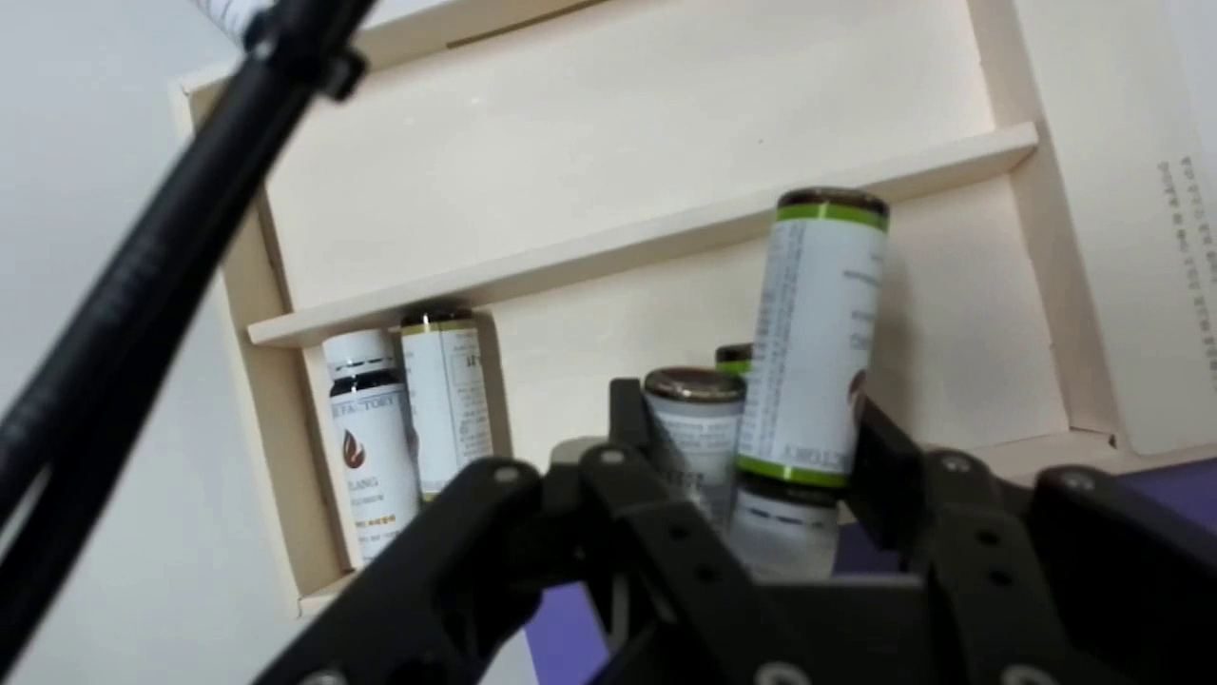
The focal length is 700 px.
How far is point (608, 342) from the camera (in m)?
0.23
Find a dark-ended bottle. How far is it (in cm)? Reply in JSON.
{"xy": [446, 410], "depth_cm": 21.6}
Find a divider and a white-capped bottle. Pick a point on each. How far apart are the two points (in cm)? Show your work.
Divider: pixel (656, 237), depth ≈ 21.5 cm
White-capped bottle: pixel (372, 467), depth ≈ 21.9 cm
Gap in the image plane ≈ 11.4 cm
Depth gap = 21.9 − 21.5 = 0.4 cm
Straight-line distance = √(gap in the image plane² + depth gap²) = √(11.4² + 0.4²) = 11.4 cm
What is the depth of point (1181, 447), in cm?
18.4
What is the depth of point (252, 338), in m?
0.23
